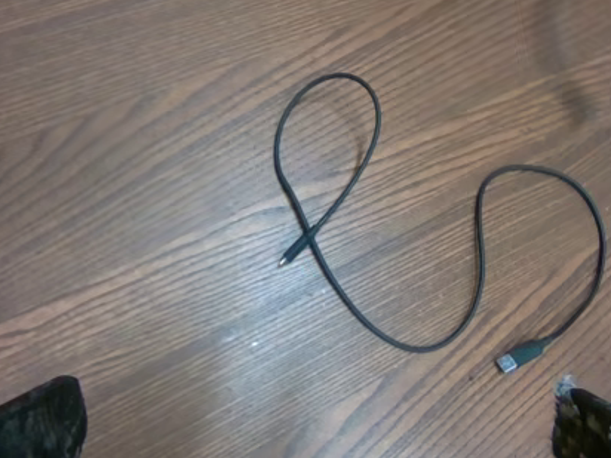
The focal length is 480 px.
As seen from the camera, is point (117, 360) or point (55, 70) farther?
point (55, 70)

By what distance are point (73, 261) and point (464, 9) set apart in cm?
42.3

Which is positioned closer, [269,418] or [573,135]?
[269,418]

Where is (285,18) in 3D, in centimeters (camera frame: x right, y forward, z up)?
(-1.8, 43.5, 18.9)

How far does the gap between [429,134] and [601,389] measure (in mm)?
264

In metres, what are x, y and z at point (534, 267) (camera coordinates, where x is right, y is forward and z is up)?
(0.200, 0.412, -0.034)

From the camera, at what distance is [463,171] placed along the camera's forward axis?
1.394ft

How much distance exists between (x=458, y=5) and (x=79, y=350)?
17.94 inches

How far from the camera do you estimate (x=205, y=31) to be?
0.417 meters

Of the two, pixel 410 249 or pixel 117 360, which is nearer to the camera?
pixel 117 360

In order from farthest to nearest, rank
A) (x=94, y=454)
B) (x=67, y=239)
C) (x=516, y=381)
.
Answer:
1. (x=516, y=381)
2. (x=67, y=239)
3. (x=94, y=454)

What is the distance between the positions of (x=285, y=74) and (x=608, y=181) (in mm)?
323

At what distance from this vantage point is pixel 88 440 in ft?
1.058

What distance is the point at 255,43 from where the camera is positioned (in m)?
0.423

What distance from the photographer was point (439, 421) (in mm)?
364

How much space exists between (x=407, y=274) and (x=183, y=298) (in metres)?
0.176

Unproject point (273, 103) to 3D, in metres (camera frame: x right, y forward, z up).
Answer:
(-0.026, 0.410, 0.106)

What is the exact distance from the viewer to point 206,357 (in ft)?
1.143

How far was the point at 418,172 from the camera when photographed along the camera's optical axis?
1.367 feet

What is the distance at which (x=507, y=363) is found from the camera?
0.378 meters

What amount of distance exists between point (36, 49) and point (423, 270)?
0.355m

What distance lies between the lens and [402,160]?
41.7 centimetres

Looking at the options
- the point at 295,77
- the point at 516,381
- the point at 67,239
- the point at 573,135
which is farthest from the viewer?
the point at 573,135
